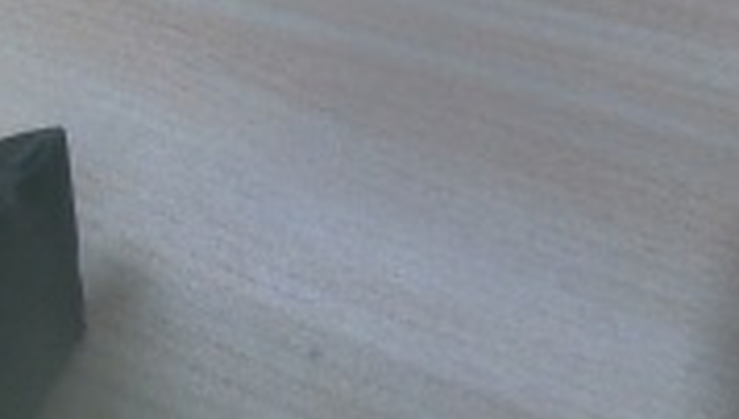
(1) i need the depth for point (114, 400)
(in centimetres) Use a full sentence.
Solution: The distance between the lens and point (114, 400) is 10.3 cm.
(2) Point (143, 51) — depth? (in centimetres) Use a full sentence.
Solution: Point (143, 51) has a depth from the camera of 12.0 cm.
(3) What's the range from the camera to point (471, 68)? (in centimetres) Use a full sentence.
Solution: Seen from the camera, point (471, 68) lies at a depth of 11.9 cm.
(4) What depth does the camera see point (450, 342) at? (in centimetres) Use a full sentence.
Solution: The distance from the camera to point (450, 342) is 10.5 cm.
(5) Next, the distance between point (736, 354) and point (483, 412). (in centimetres) Use a full sentence.
Solution: Going straight from point (736, 354) to point (483, 412) covers 3.0 cm.
